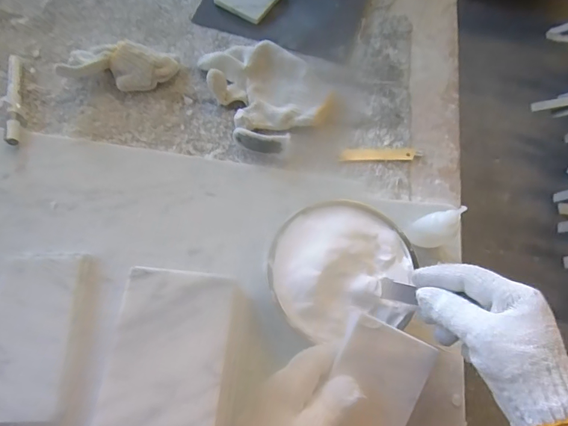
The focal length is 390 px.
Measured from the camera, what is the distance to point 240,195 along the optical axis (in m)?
0.458

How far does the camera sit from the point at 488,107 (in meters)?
1.467

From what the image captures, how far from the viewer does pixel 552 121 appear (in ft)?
4.687

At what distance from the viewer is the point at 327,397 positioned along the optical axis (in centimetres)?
30.4

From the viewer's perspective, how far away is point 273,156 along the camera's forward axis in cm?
48.4

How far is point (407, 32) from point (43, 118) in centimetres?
51.4

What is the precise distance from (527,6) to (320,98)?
1.639 m

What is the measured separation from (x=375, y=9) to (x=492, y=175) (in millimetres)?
1080

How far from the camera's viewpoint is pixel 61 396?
364 mm

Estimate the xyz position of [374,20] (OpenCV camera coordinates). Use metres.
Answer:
(0.133, -0.283, 0.575)

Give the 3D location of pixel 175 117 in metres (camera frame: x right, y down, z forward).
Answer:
(-0.141, -0.123, 0.499)

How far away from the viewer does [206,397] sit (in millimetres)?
249

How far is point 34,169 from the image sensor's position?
45.1cm

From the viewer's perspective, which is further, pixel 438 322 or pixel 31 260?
pixel 31 260

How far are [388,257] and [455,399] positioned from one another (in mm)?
146

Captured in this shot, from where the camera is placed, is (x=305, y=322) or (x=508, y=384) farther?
(x=305, y=322)

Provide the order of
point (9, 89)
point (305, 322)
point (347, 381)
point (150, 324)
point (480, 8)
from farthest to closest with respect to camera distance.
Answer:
point (480, 8) → point (9, 89) → point (305, 322) → point (347, 381) → point (150, 324)

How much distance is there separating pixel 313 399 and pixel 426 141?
0.359m

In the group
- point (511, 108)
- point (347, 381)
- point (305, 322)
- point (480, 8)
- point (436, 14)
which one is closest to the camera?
point (347, 381)

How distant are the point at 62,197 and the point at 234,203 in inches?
7.73

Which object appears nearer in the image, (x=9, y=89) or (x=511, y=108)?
(x=9, y=89)

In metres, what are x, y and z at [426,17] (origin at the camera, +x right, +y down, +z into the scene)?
(0.211, -0.292, 0.585)

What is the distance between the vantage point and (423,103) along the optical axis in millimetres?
535
